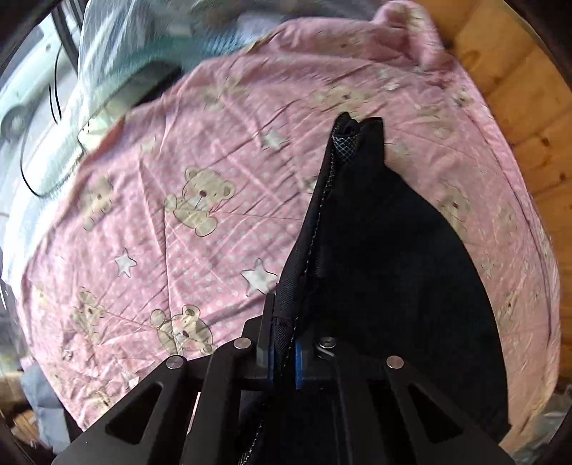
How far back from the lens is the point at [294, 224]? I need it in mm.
About 173 mm from the camera.
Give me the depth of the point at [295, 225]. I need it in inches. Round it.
It's 7 in away.
